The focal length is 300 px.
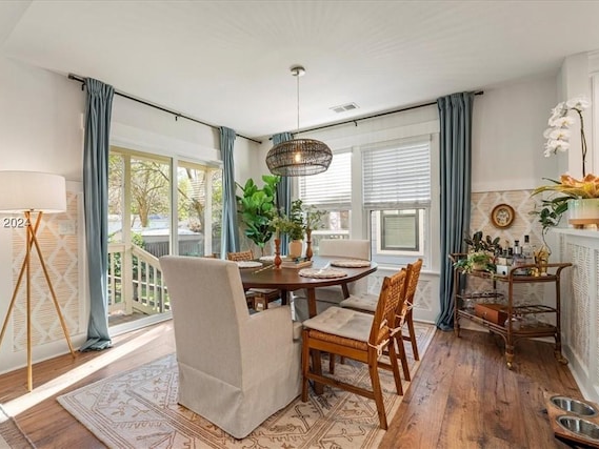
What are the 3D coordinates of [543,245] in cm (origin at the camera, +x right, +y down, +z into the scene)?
(252, 22, 328)

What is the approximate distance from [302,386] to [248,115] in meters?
3.34

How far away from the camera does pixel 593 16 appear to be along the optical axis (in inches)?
90.1

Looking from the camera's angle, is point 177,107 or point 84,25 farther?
point 177,107

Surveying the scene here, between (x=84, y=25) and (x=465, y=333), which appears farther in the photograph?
(x=465, y=333)

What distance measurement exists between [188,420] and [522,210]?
12.0ft

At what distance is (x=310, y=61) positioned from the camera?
276 cm

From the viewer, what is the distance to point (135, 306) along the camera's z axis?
3.63m

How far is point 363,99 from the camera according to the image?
12.0 ft

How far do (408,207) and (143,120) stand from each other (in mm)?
3443

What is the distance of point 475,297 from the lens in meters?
3.32

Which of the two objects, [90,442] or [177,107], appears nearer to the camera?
[90,442]

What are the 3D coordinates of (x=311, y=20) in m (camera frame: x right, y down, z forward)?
(0.08, -1.48, 2.21)

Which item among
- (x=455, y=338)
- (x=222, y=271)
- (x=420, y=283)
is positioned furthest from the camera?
(x=420, y=283)

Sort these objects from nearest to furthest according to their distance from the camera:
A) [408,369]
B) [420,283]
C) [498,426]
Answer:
[498,426]
[408,369]
[420,283]

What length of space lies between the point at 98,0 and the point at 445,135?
3.47m

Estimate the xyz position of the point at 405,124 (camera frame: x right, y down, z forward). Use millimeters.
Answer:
(1348, -1281, 3962)

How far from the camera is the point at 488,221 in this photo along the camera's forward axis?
139 inches

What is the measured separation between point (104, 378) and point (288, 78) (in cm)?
316

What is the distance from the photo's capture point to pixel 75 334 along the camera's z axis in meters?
2.86

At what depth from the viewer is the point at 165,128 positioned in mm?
3798

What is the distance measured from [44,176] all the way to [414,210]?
389 cm

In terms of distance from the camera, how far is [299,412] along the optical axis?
196cm
